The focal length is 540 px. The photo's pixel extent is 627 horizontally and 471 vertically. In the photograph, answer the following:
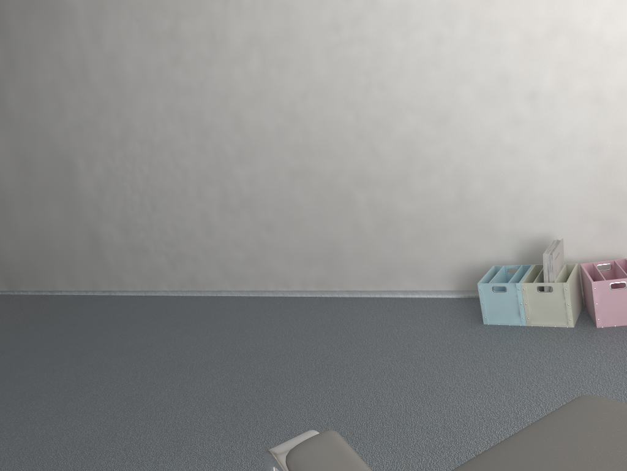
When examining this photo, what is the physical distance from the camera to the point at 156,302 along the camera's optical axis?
13.2 ft

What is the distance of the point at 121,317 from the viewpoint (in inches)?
150

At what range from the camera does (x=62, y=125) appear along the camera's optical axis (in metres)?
4.34

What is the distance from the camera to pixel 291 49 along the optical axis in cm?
297

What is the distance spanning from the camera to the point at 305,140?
309 cm

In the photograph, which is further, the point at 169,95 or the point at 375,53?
the point at 169,95

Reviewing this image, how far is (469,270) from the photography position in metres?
2.76

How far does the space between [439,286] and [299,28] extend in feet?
5.14

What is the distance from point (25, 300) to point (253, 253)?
286cm

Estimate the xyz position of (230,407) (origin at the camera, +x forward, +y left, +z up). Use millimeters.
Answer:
(2169, 331, -686)

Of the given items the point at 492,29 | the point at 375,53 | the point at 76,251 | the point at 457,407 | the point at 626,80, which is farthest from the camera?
the point at 76,251

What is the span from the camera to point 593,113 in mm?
2259

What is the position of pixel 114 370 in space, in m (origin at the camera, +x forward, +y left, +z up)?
(2.84, 1.04, -0.71)

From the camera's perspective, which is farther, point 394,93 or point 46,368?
point 46,368

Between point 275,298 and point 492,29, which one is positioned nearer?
point 492,29

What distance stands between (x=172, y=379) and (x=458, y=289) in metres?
1.50

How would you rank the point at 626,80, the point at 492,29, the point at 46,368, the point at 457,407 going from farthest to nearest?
the point at 46,368
the point at 492,29
the point at 626,80
the point at 457,407

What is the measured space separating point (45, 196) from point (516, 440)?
4873 millimetres

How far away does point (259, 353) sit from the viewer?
265cm

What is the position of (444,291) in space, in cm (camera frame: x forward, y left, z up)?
(286, -69, -29)

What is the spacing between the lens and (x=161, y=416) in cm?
222

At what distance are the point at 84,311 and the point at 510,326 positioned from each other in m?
3.26

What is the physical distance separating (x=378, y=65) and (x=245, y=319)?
1.60 metres
